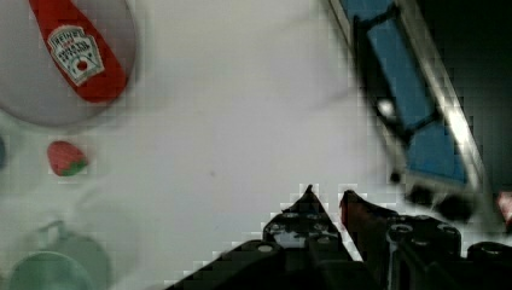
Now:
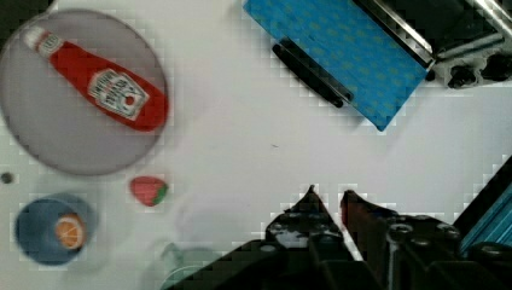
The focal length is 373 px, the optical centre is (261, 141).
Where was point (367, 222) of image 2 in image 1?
on the gripper
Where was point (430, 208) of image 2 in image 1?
hidden
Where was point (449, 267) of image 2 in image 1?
on the gripper
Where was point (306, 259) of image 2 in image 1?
on the gripper
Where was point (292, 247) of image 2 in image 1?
on the gripper
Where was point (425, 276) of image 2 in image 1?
on the gripper
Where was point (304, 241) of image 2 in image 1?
on the gripper
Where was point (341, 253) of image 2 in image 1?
on the gripper
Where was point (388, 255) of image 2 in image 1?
on the gripper
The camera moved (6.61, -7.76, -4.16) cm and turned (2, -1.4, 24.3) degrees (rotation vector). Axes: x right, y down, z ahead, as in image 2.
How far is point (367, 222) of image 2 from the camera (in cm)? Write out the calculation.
In image 1: it moves with the camera, so can't triangulate
Estimated depth: about 13.4 cm
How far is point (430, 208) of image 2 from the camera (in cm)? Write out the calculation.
In image 1: hidden, so can't triangulate
Estimated depth: about 57.1 cm
